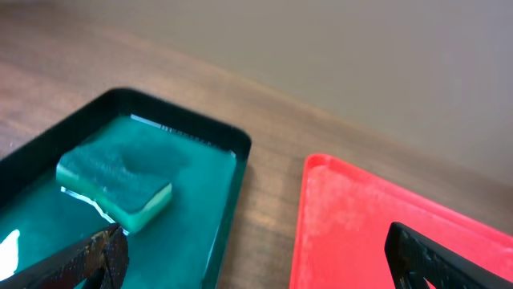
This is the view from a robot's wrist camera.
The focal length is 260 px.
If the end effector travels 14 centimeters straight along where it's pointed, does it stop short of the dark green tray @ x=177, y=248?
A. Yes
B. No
B.
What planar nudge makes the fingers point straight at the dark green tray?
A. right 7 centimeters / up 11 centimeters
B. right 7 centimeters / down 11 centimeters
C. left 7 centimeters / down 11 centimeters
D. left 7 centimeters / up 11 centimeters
C.
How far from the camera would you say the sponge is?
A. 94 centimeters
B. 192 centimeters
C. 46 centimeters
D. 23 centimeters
D.
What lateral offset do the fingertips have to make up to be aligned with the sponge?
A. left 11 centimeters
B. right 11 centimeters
A.
